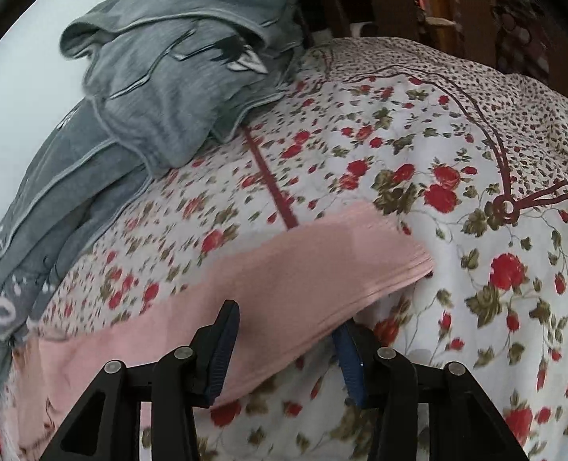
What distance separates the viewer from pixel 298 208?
17.8 cm

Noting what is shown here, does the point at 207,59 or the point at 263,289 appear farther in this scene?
the point at 207,59

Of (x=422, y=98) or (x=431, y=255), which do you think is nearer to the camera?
(x=431, y=255)

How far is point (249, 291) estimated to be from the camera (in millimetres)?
134

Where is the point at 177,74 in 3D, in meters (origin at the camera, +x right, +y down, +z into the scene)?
(-0.118, -0.175, 0.214)

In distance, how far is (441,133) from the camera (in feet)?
0.51

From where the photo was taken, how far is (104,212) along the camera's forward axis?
0.30 meters

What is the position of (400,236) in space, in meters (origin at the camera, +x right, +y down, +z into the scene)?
(0.060, 0.003, 0.116)

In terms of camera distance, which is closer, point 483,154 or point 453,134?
point 483,154

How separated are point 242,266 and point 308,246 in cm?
4.2

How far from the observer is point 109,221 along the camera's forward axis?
299 millimetres

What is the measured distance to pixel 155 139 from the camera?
26.4 cm

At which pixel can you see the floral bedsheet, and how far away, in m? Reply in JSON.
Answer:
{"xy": [458, 152], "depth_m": 0.138}

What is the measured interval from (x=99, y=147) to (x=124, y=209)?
0.10 metres

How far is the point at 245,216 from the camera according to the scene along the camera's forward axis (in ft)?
0.64

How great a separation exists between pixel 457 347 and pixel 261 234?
139mm

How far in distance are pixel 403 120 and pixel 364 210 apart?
11.7 cm

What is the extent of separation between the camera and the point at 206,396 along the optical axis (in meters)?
0.06
